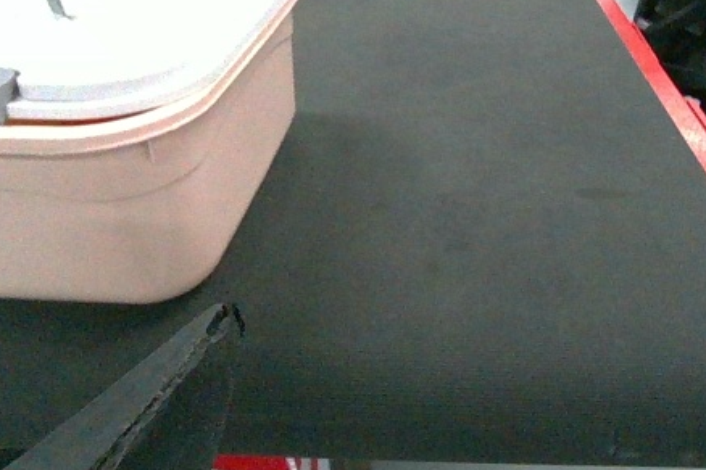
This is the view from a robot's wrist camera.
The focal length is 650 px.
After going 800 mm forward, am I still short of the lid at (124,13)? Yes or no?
no
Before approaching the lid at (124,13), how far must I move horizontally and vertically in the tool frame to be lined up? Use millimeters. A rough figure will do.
left 219 and down 48
